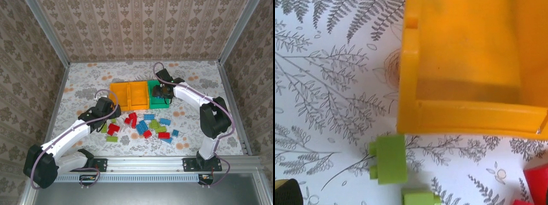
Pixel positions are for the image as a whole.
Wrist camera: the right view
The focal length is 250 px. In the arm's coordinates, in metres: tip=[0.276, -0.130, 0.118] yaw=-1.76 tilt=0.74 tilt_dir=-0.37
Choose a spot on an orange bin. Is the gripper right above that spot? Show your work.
Orange bin: pixel (494, 39)
Where the gripper would land: (403, 181)
Offset right in the image: about 0.085 m
Offset up in the image: about 0.122 m
Image right, in the arm's axes = (cos(yaw), sin(yaw)) = (cos(-1.76), sin(-1.76)) = (-0.188, -0.982)
Image up, in the arm's axes = (-sin(yaw), cos(yaw)) = (0.982, -0.188)
Move = offset right * image right + offset up * image up = 0.085 * (-0.188, -0.982) + 0.122 * (0.982, -0.188) = (0.104, -0.106) m
Target = tip + move = (0.276, -0.130) + (0.104, -0.106) = (0.380, -0.236) m
Length of the move = sqrt(0.104^2 + (-0.106)^2) = 0.148 m
Lined up (within 0.02 m)? 0.148 >= 0.02, so no
